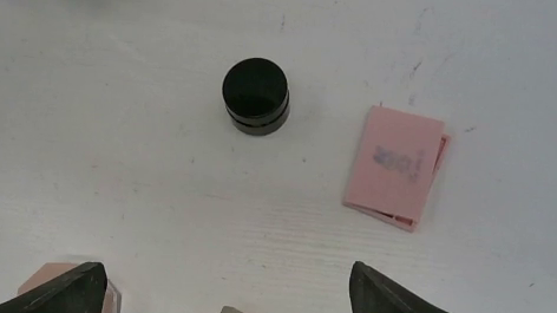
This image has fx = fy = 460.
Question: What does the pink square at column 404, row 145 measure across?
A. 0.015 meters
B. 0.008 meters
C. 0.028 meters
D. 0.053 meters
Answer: D

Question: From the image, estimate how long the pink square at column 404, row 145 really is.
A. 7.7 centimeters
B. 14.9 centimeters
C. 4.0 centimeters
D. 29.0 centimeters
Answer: A

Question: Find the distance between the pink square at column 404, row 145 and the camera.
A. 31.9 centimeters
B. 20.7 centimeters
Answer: A

